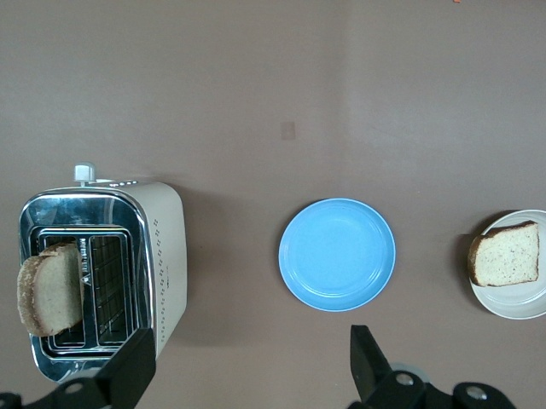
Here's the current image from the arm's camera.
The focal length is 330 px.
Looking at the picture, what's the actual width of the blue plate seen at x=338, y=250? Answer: 197 mm
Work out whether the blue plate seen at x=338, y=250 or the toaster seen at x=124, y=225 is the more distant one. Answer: The blue plate
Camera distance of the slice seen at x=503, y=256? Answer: 553 mm
